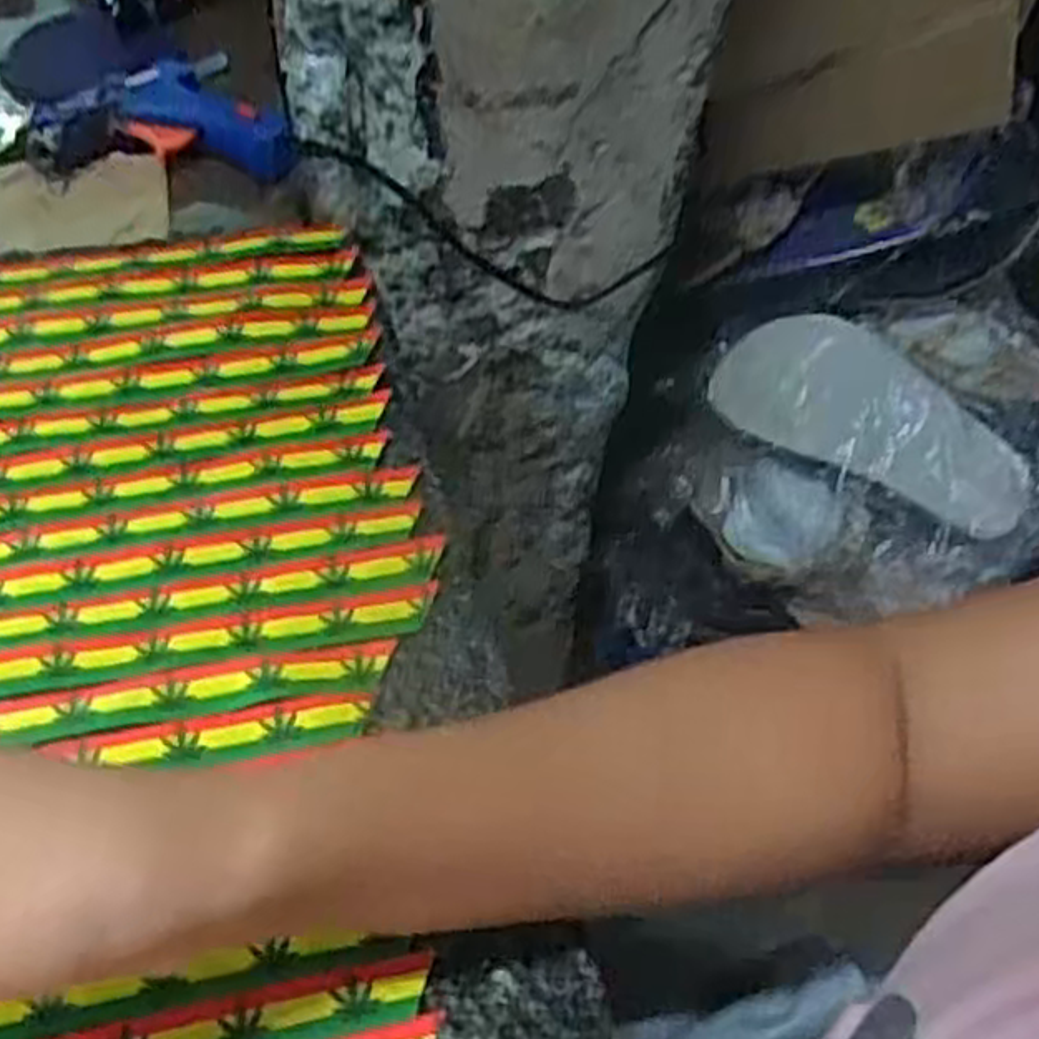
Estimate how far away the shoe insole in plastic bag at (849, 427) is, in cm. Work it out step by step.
Opposite edges: (719, 360), (1032, 500)
True size ≈ 22.8 cm
Size in the image = √((1032 − 719)² + (500 − 360)²) = 343 px
Focal length ≈ 1170 px
Depth = focal length × true size / size in the image = 1170 × 22.8 / 343 = 77.8 cm
